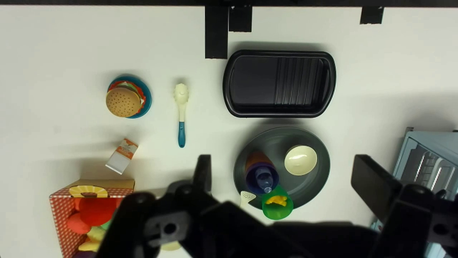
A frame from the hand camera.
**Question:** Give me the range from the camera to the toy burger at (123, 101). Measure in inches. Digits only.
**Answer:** 21.5

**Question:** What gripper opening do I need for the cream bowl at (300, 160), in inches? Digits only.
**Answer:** 3.3

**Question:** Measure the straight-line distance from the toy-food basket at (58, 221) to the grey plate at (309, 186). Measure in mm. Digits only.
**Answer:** 628

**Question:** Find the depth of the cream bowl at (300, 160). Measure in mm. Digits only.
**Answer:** 657

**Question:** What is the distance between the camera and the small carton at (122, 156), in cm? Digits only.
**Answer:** 58.0

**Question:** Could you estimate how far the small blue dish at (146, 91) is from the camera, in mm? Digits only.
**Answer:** 594

